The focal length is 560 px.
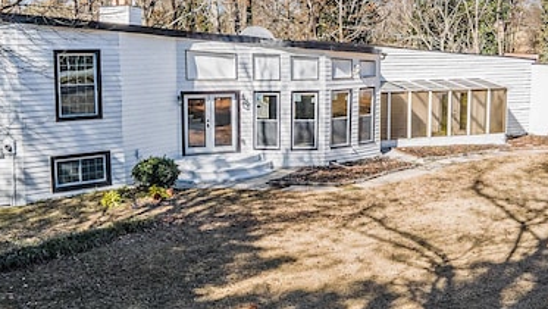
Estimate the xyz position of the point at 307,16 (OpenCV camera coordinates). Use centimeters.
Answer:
(175, -711, 2878)

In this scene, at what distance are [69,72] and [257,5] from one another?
19.0 meters

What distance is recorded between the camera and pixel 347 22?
29.5m

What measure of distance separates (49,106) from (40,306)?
20.9 ft

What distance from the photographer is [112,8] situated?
1403cm

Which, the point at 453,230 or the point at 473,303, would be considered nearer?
the point at 473,303

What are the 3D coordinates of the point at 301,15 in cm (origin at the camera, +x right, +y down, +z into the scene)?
(147, -728, 2915)

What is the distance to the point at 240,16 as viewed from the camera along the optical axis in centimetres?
2927

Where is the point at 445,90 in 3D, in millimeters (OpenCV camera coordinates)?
(5971, -2227, 19381)

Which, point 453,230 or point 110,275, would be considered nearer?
point 110,275

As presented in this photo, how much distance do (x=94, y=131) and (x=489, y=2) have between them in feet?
86.7

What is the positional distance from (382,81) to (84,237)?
12638 mm

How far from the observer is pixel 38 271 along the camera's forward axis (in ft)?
29.3

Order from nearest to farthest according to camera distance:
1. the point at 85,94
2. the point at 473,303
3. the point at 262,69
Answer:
1. the point at 473,303
2. the point at 85,94
3. the point at 262,69

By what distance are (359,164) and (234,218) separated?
6.27 m

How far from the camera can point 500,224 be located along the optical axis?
1101 centimetres

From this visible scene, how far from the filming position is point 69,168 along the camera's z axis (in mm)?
13412

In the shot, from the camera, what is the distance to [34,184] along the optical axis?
42.6 ft

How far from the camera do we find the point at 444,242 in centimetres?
1010

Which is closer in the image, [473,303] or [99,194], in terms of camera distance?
[473,303]

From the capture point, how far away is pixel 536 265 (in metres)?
8.75

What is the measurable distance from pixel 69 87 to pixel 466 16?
84.8ft

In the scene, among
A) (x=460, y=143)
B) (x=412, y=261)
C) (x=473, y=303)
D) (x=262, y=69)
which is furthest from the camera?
(x=460, y=143)
